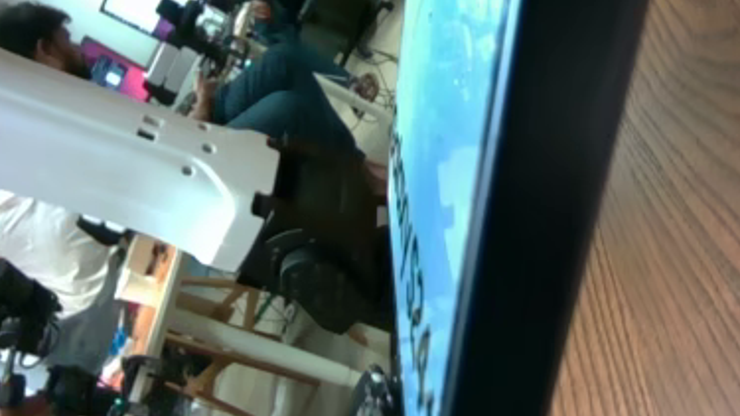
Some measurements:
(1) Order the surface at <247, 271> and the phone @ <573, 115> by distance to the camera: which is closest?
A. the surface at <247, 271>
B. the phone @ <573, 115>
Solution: B.
